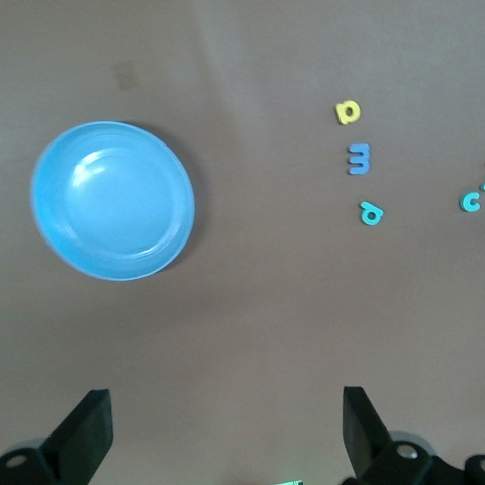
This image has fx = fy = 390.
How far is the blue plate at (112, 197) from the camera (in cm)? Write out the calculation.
Physical size ~ 19.9 cm
Edge pixels: (53, 141), (172, 260)
Size in pixels = sqrt((172 - 53)**2 + (260 - 141)**2) = 168 px
Distance = focal length * physical size / size in pixels = 390 * 19.9 / 168 = 46.2 cm
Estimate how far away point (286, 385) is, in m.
0.582
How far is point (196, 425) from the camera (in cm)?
60.1
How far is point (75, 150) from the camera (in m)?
0.476
